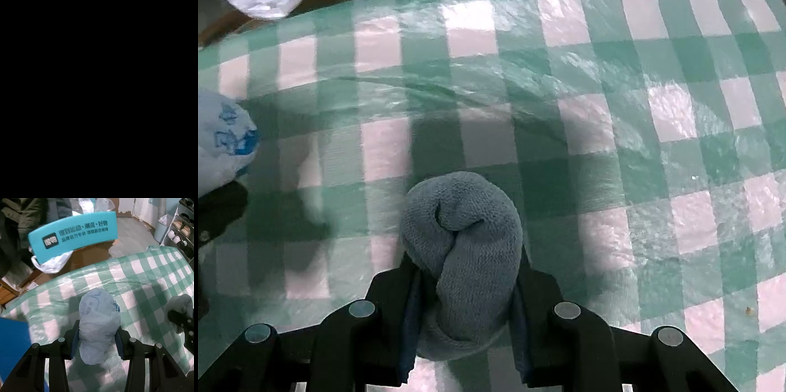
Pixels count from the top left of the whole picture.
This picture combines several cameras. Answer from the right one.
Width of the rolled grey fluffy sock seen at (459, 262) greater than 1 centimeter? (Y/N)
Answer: Y
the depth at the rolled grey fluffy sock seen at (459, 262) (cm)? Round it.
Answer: about 9 centimeters
